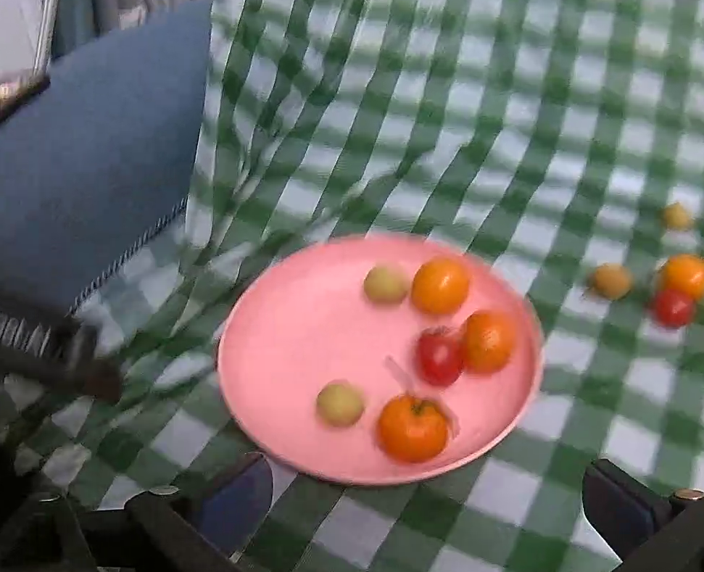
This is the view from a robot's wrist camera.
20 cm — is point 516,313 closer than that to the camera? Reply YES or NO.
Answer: NO
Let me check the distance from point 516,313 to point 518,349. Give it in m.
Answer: ~0.029 m
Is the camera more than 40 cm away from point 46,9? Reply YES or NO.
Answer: YES
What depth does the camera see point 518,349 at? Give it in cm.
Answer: ~28.6 cm
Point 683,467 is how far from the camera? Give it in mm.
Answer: ~227 mm
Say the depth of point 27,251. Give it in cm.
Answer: ~31.1 cm
